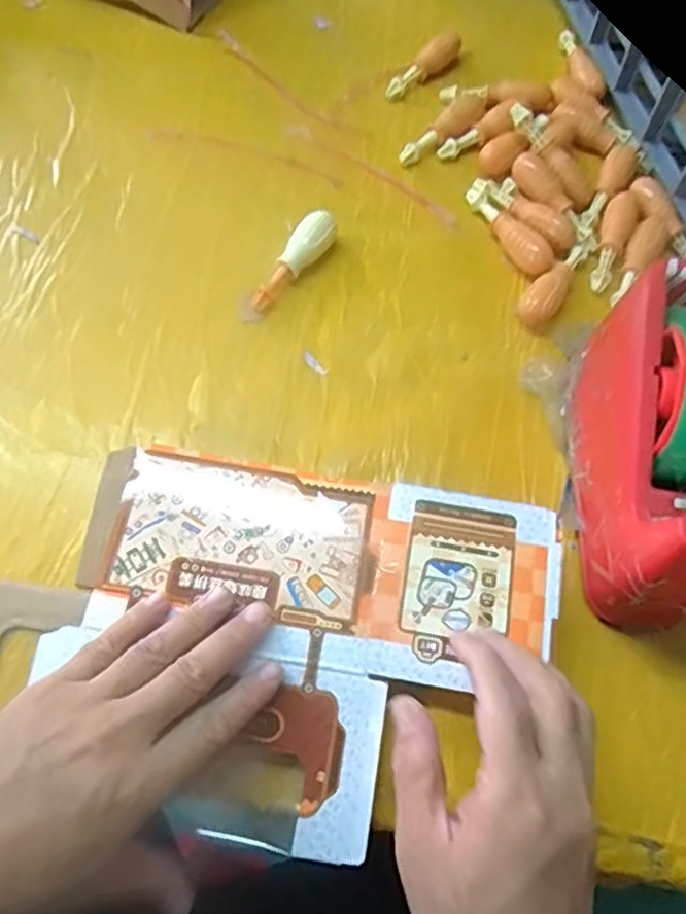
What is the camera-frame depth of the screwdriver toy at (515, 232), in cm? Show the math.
Edges: (470, 187), (546, 272)
Actual size across the line of sight: about 9.0 cm
Apparent size = sqrt((546 - 470)^2 + (272 - 187)^2) = 114 px
Focal length: about 670 px
Depth = focal length * actual size / apparent size = 670 * 9.0 / 114 = 52.9 cm
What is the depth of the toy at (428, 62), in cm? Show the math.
Edges: (389, 100), (457, 33)
Actual size across the line of sight: about 8.6 cm
Apparent size = sqrt((457 - 389)^2 + (100 - 33)^2) = 95 px
Depth = focal length * actual size / apparent size = 670 * 8.6 / 95 = 60.7 cm
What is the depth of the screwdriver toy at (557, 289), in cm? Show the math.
Edges: (592, 243), (523, 324)
Actual size across the line of sight: about 8.1 cm
Apparent size = sqrt((592 - 523)^2 + (324 - 243)^2) = 106 px
Depth = focal length * actual size / apparent size = 670 * 8.1 / 106 = 51.2 cm
